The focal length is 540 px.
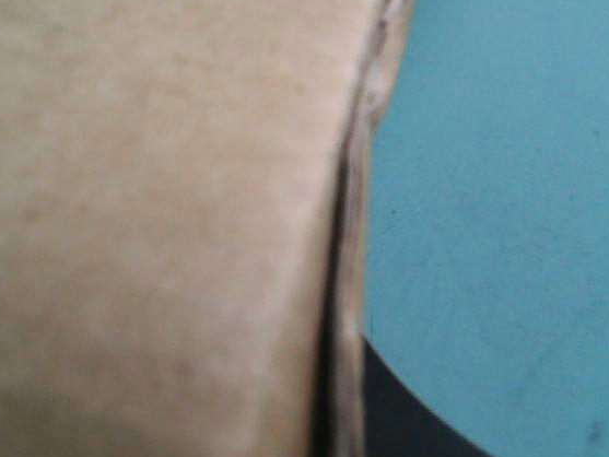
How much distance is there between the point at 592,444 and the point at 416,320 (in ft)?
0.266

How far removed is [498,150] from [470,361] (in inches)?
4.16

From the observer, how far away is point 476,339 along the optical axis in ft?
0.775

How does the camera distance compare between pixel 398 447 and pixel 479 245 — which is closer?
pixel 398 447

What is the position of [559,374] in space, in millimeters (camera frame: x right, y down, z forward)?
(106, 60, 233)

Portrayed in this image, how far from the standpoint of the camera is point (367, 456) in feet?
0.217

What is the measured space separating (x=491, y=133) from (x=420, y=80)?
1.83 inches

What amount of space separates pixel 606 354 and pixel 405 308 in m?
0.086

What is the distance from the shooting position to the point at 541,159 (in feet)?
0.888

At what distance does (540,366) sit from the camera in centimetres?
23.4

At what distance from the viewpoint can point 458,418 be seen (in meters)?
0.224

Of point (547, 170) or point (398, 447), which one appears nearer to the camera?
point (398, 447)

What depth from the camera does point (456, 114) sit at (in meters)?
0.278

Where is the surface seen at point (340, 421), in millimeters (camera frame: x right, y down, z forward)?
(5, 26, 77)

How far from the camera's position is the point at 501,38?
0.299 metres

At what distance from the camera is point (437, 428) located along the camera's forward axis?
7.4cm
